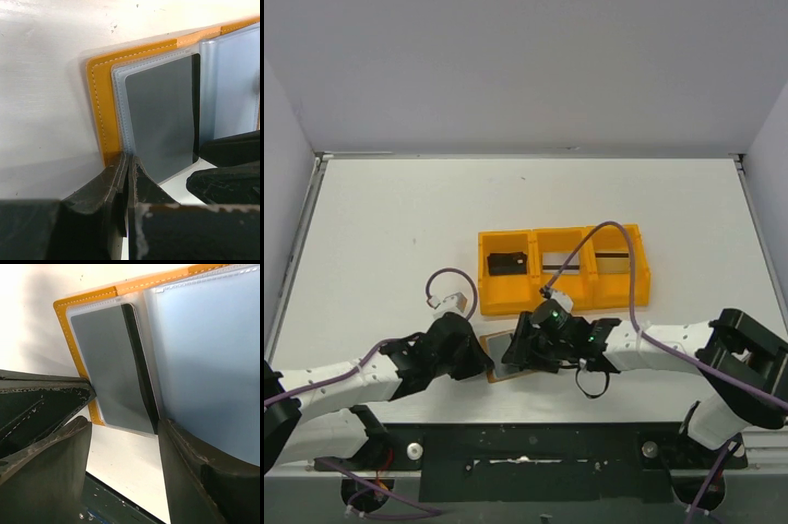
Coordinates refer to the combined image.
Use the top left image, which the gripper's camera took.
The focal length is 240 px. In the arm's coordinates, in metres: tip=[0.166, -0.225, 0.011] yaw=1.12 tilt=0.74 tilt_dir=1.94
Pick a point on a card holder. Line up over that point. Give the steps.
Card holder: at (98, 108)
Spot straight below the gripper: (124, 155)
Offset right in the image ≈ -0.017 m
Offset up in the image ≈ 0.034 m
Image right, in the arm's axes = (cos(yaw), sin(yaw)) = (cos(1.12), sin(1.12)) = (0.436, 0.900)
Image up, in the arm's axes = (-sin(yaw), cos(yaw)) = (-0.900, 0.436)
Move = offset right × image right + offset up × image up = -0.017 × (0.436, 0.900) + 0.034 × (-0.900, 0.436) = (-0.038, 0.000) m
Target = tip + move = (0.166, -0.225) + (-0.038, 0.000) = (0.128, -0.225) m
Distance to move = √((-0.038)² + 0.000²) = 0.038 m
Lined up to begin with (within 0.02 m)? 0.038 ≥ 0.02, so no
